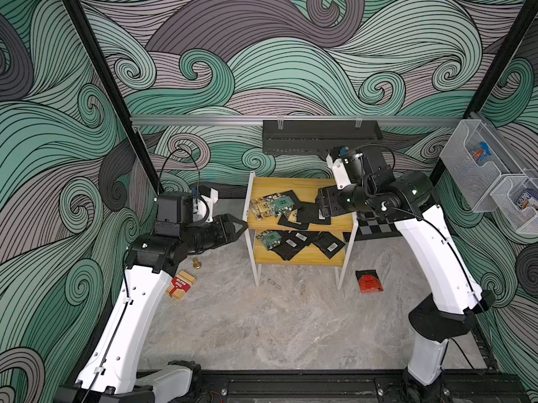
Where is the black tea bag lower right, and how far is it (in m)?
(329, 244), 0.875 m
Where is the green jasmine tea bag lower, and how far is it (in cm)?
(270, 239), 88.6 cm
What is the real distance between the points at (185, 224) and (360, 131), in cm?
72.5
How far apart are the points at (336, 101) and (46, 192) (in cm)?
87.5
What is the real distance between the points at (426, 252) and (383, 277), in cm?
56.7
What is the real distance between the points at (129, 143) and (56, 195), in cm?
40.3
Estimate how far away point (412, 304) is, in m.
0.92
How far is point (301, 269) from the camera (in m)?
1.01
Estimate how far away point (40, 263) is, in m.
0.63
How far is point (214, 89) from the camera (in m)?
0.91
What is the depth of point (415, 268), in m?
1.00
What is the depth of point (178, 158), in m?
1.12
